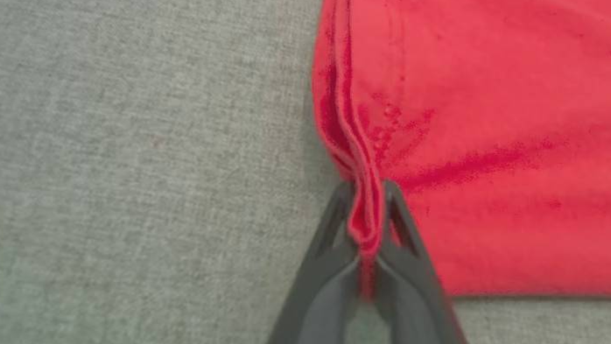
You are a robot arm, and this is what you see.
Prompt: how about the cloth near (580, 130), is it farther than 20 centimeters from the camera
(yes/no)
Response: No

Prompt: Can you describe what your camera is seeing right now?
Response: A dark two-fingered gripper is at the folded edge of a piece of red fabric lying on a grey, textured surface.

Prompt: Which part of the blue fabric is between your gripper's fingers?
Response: The fabric between my gripper's fingers is red, not blue, and it's held at a folded edge.

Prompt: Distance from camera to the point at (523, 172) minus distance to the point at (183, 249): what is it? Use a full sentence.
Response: The depth of the point at (523, 172) exceeds that of the point at (183, 249) by 2.3 centimeters.

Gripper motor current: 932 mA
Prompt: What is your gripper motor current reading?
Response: 932 mA

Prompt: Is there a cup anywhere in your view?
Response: No, there's no cup.

